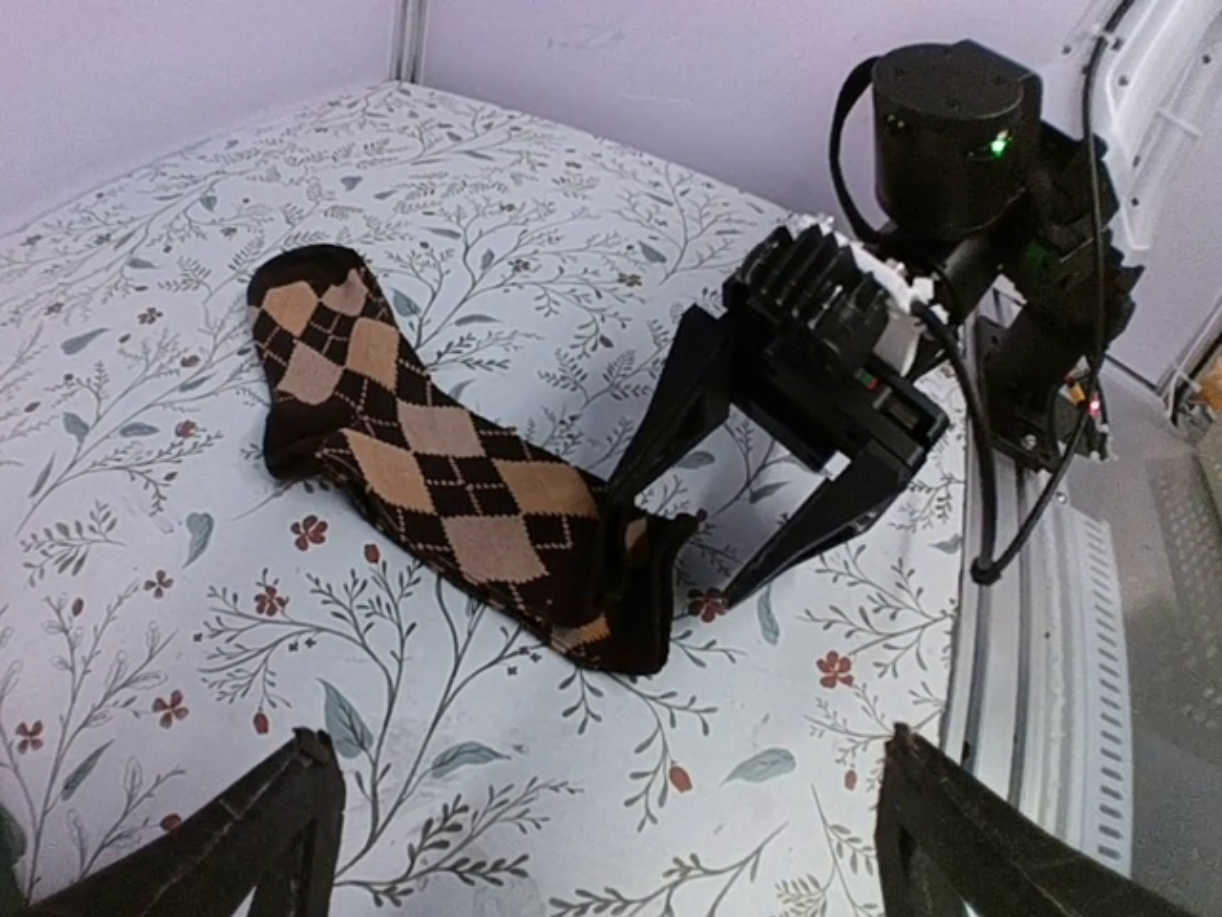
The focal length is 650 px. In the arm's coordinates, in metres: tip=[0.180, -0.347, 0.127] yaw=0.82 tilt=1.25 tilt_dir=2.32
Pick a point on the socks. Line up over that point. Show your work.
Socks: at (501, 514)
Where the gripper would land: (528, 878)
Gap right in the image ~ -0.022 m
Gap up in the image ~ 0.141 m
Image right, in the arm's axes = (cos(yaw), sin(yaw)) = (cos(0.82), sin(0.82)) = (0.682, 0.731)
Image up, in the arm's axes = (-sin(yaw), cos(yaw)) = (-0.731, 0.682)
Move = gap right * image right + gap up * image up = -0.022 * (0.682, 0.731) + 0.141 * (-0.731, 0.682) = (-0.118, 0.080) m
Target = tip + move = (0.180, -0.347) + (-0.118, 0.080) = (0.062, -0.267) m
Distance to move = sqrt((-0.118)**2 + 0.080**2) = 0.143 m
Already lined up (within 0.02 m)? 0.143 >= 0.02, so no
